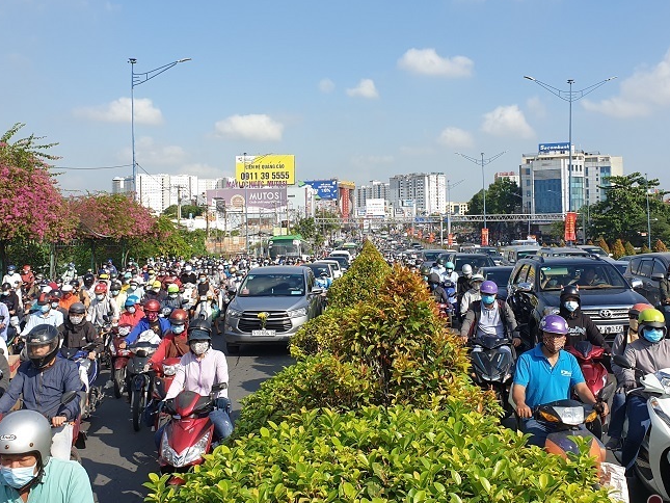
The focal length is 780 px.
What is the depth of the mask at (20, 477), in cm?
340.0
